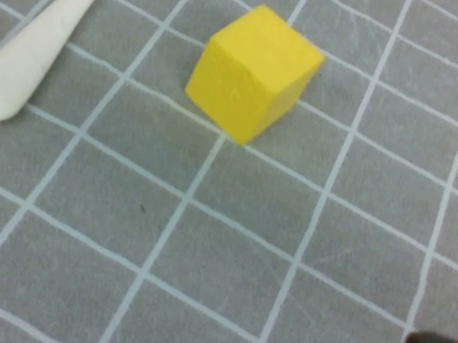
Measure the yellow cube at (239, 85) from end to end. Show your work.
Actual size ≈ 4.7 cm
Opposite edges: (212, 117), (291, 28)
Size in pixels = √((291 - 212)² + (117 - 28)²) = 119 px
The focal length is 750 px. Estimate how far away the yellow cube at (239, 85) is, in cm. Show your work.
Distance from the camera = focal length × actual size / size in pixels = 750 × 4.7 / 119 = 29.6 cm
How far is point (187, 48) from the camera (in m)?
0.334
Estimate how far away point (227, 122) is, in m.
0.310
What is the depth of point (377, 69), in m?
0.363
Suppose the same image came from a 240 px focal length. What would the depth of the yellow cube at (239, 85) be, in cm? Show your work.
Distance from the camera = focal length × actual size / size in pixels = 240 × 4.7 / 119 = 9.5 cm
